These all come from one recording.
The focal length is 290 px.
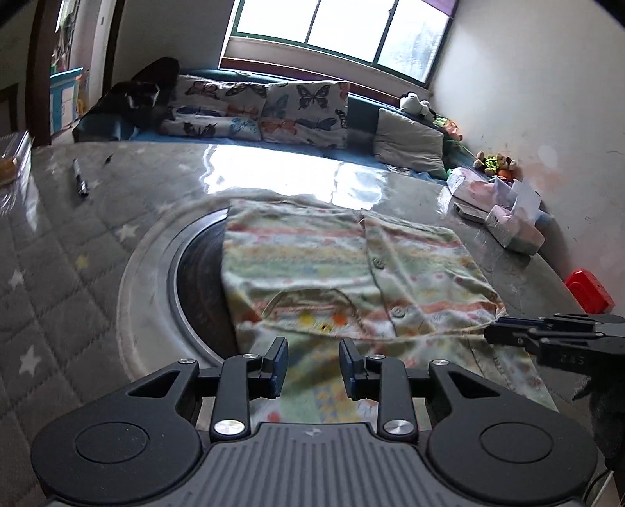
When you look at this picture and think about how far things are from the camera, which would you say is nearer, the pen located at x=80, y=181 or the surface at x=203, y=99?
pen located at x=80, y=181

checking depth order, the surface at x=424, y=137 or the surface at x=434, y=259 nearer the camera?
surface at x=434, y=259

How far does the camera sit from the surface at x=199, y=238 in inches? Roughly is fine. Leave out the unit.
11

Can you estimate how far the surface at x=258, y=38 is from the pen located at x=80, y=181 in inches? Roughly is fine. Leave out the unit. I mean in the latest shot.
101

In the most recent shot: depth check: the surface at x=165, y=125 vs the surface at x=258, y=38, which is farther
surface at x=258, y=38

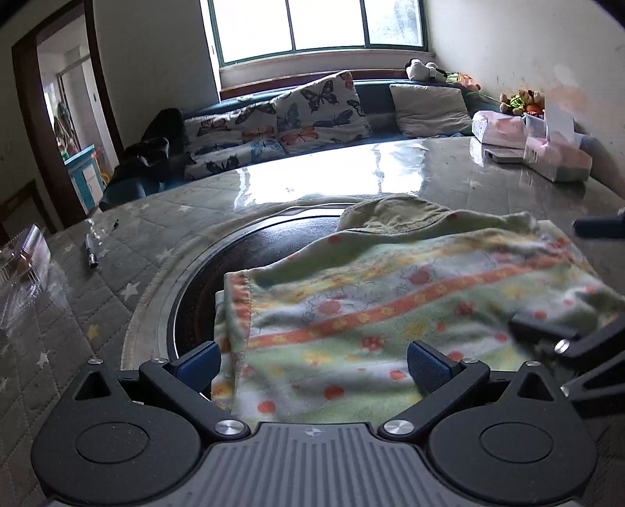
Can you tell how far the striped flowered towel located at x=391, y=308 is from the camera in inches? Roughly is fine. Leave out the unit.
7

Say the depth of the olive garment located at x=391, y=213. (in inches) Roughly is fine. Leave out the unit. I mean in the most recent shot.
10

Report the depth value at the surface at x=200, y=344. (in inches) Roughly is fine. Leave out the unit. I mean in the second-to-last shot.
8

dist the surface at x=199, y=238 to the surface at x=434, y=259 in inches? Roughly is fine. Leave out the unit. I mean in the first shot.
11

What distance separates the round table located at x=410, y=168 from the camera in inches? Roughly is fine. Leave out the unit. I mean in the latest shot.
16

